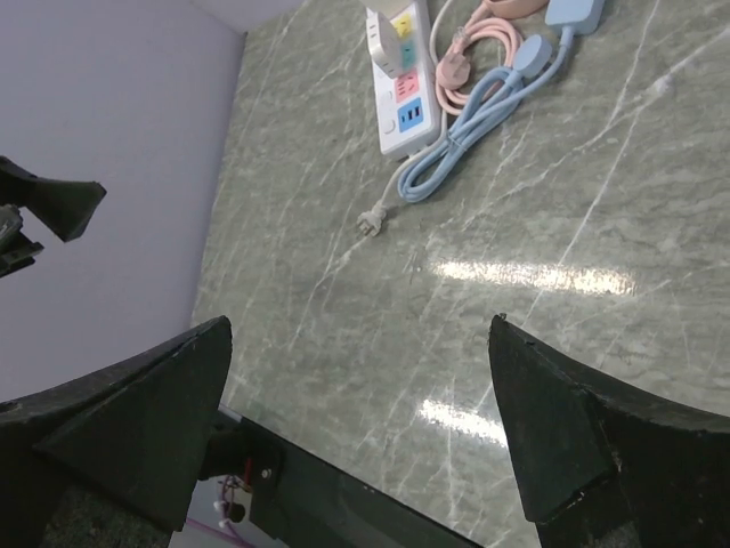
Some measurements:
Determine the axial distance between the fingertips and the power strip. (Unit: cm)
40.7 centimetres

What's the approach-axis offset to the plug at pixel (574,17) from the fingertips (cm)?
36.4 centimetres

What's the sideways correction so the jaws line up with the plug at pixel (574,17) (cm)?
18.8 centimetres to the right

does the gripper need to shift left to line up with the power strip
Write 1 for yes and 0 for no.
0

